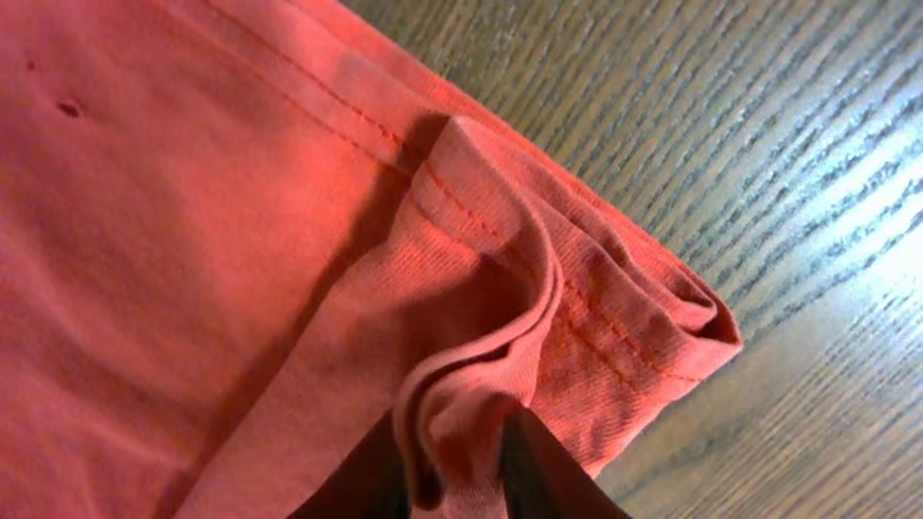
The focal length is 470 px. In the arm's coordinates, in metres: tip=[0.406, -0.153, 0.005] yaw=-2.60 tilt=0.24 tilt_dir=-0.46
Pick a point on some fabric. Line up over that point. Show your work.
Fabric: pixel (306, 257)
Going straight down, the gripper lands at: (456, 429)
Gap right in the image ≈ -0.035 m
Gap up in the image ≈ 0.033 m
Image right, in the arm's axes = (cos(yaw), sin(yaw)) = (cos(-2.60), sin(-2.60)) = (-0.857, -0.516)
Image up, in the arm's axes = (-sin(yaw), cos(yaw)) = (0.516, -0.857)
Move = gap right × image right + gap up × image up = -0.035 × (-0.857, -0.516) + 0.033 × (0.516, -0.857) = (0.047, -0.010) m
Goal = tip + move = (0.406, -0.153) + (0.047, -0.010) = (0.453, -0.163) m
Distance to move = √(0.047² + (-0.010)²) = 0.048 m
Lined up before the move (within 0.02 m)? 0.048 ≥ 0.02, so no
